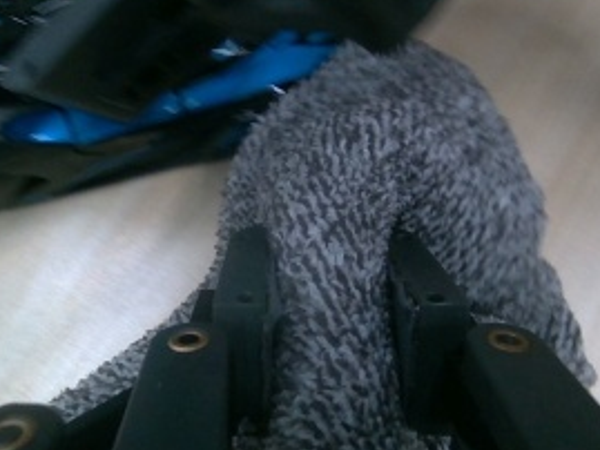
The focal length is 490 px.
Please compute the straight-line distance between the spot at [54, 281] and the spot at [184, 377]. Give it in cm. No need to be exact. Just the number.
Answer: 7
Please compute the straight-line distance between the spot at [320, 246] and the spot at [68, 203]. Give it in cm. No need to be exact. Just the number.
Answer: 8
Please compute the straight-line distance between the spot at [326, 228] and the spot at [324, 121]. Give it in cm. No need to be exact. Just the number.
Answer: 2
